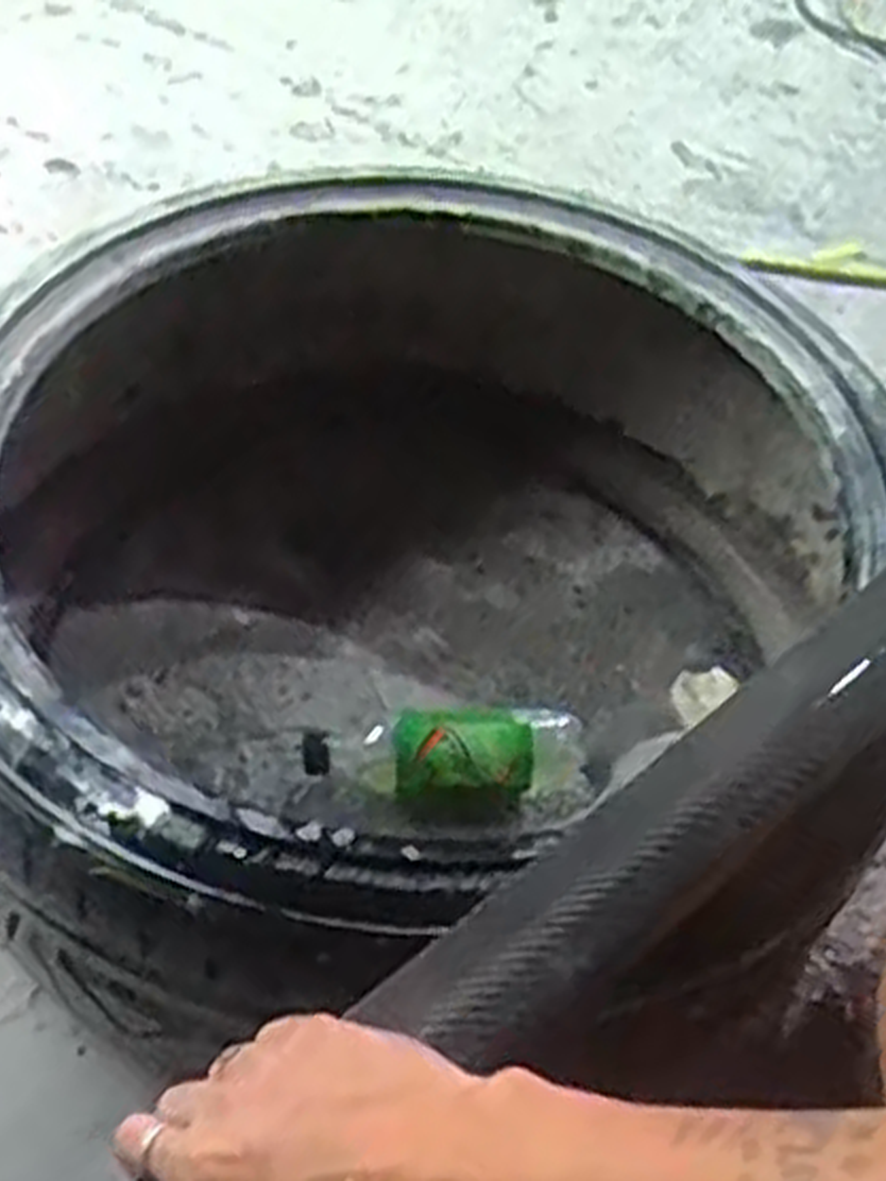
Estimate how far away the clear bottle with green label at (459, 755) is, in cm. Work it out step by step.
Edge pixels: (302, 759), (584, 752)
Real size ≈ 19.3 cm
Size in pixels = √((584 − 302)² + (759 − 752)²) = 282 px
Focal length ≈ 1310 px
Distance from the camera = focal length × real size / size in pixels = 1310 × 19.3 / 282 = 89.7 cm
